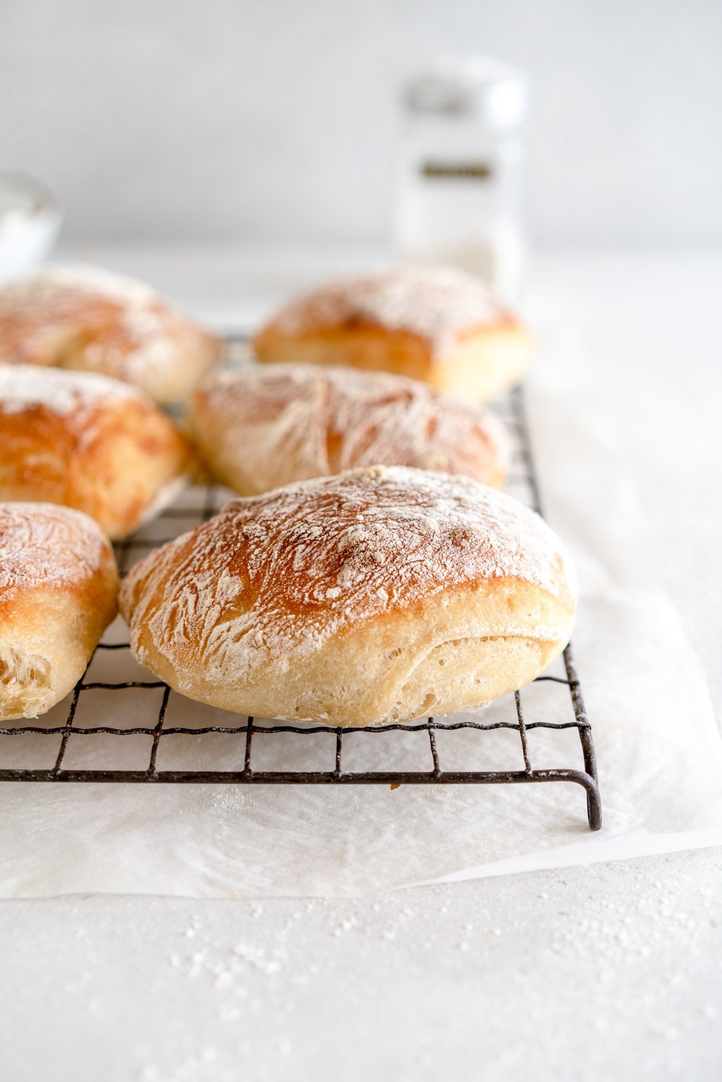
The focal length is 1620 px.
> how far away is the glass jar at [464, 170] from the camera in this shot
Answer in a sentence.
Along the camera's viewing axis, the glass jar at [464, 170] is 79.7 centimetres out.
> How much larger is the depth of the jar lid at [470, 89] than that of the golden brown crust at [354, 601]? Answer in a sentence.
Along the viewing axis, the jar lid at [470, 89] lies beyond the golden brown crust at [354, 601] by 23.5 centimetres.
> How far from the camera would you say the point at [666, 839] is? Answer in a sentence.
The point at [666, 839] appears at a camera distance of 51.5 centimetres.
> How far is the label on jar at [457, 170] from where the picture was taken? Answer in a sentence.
The distance from the camera to the label on jar at [457, 170] comes out to 79.7 centimetres.
